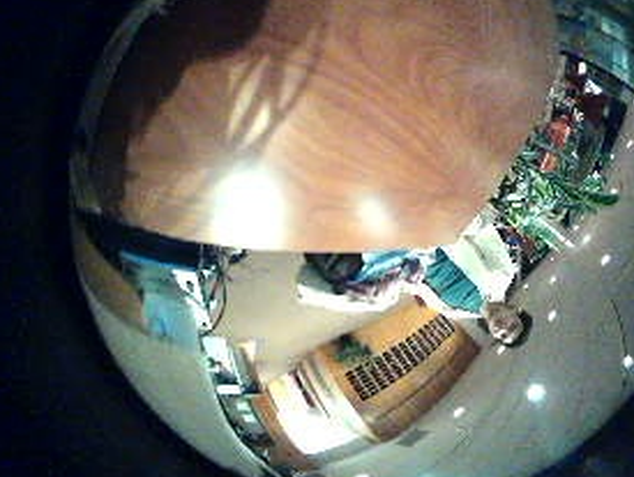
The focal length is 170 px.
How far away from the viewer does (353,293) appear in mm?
544

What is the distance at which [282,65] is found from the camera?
5.7 centimetres

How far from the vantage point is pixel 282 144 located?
88 millimetres

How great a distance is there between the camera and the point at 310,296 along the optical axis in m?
0.611

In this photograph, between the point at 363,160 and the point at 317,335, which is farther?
the point at 317,335

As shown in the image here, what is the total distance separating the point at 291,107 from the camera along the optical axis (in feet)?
0.242

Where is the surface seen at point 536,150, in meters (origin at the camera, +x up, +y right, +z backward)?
(0.315, 0.899, -0.261)

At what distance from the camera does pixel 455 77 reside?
2.43 inches

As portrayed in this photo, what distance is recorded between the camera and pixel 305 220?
133 mm

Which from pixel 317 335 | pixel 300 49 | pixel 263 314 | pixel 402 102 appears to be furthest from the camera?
pixel 317 335

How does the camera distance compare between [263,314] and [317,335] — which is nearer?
[263,314]

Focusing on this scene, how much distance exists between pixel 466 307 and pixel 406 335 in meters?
4.651

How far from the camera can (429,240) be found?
9.73 inches

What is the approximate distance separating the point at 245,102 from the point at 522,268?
8.493 metres

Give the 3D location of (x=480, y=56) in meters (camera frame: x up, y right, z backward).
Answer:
(0.146, 0.121, -0.043)

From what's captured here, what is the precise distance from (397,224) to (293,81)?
0.545 feet

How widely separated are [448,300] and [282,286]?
1.421 m

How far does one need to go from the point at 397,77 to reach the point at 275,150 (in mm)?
86

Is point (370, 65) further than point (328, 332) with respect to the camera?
No

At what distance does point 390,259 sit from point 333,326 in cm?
321.5

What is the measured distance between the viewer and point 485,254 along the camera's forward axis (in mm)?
545

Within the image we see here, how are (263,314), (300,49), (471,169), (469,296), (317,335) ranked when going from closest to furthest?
1. (300,49)
2. (471,169)
3. (469,296)
4. (263,314)
5. (317,335)

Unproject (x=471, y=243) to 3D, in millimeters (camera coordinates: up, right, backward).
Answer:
(-63, 663, -573)
